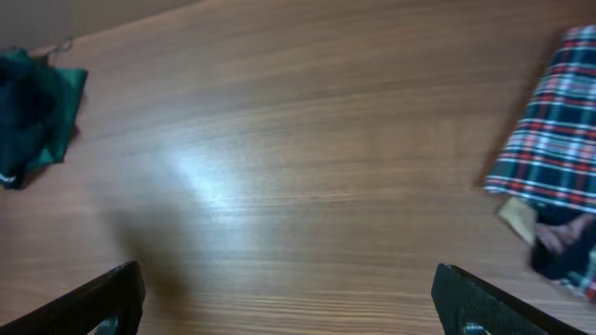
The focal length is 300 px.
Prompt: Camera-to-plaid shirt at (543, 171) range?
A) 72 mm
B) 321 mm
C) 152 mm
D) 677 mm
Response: B

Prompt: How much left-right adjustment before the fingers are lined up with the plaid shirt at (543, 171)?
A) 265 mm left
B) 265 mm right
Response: B

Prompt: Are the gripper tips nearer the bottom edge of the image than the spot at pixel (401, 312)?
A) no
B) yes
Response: A

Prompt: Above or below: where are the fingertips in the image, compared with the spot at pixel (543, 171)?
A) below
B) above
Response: A

